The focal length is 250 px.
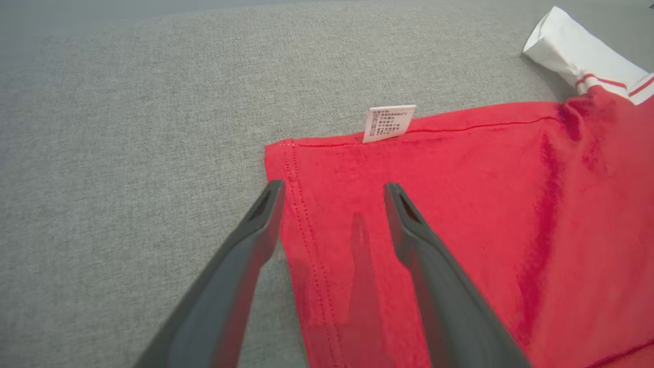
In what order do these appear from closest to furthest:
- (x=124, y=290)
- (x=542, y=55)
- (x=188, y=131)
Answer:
(x=124, y=290) < (x=188, y=131) < (x=542, y=55)

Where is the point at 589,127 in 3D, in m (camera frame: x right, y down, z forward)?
(0.200, -0.036, 0.178)

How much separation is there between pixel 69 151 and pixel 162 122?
55 millimetres

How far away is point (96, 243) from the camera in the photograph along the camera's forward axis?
12.3 cm

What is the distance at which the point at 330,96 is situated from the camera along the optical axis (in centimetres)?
17.4

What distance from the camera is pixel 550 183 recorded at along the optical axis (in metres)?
0.16

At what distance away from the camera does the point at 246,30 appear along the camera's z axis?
0.20 m

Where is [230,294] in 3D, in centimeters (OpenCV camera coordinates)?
(-2.5, 3.1, 6.4)

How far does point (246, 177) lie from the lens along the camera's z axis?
14.5 centimetres

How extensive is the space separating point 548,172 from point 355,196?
13.9 centimetres

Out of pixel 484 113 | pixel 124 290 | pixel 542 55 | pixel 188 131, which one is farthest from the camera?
pixel 542 55

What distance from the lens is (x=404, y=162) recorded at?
0.516ft

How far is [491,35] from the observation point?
233 millimetres

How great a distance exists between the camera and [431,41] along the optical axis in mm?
216

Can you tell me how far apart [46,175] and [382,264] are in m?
0.20

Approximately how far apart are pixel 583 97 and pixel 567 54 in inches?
1.95

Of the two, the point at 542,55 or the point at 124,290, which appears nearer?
the point at 124,290

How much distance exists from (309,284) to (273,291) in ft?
0.06

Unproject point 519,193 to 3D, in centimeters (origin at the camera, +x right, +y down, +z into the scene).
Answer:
(12.7, 1.2, 16.0)

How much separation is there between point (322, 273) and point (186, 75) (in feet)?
0.52

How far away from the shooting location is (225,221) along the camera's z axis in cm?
13.4

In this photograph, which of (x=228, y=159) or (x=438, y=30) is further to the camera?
(x=438, y=30)
